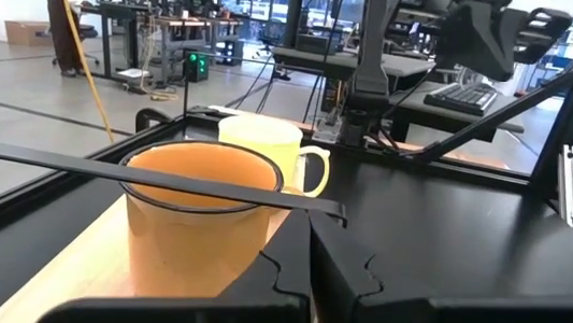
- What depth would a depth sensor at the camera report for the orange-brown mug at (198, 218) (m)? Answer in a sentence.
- The orange-brown mug at (198, 218) lies at roughly 0.201 m from the camera.
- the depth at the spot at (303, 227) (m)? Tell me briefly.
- The spot at (303, 227) is at a depth of 0.090 m.
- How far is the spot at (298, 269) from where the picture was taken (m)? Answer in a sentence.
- The z-distance from the camera to the spot at (298, 269) is 0.067 m.
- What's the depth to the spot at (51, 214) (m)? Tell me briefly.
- The scene depth at the spot at (51, 214) is 0.398 m.
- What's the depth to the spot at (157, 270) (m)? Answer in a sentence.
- The range from the camera to the spot at (157, 270) is 0.224 m.
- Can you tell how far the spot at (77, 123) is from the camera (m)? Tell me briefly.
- The scene depth at the spot at (77, 123) is 3.054 m.
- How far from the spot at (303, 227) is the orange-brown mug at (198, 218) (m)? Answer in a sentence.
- The orange-brown mug at (198, 218) and the spot at (303, 227) sit about 0.125 m from each other.
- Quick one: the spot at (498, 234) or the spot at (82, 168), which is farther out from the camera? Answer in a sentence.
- Comparing how far the spot at (82, 168) and the spot at (498, 234) are from the camera, the farther is the spot at (498, 234).
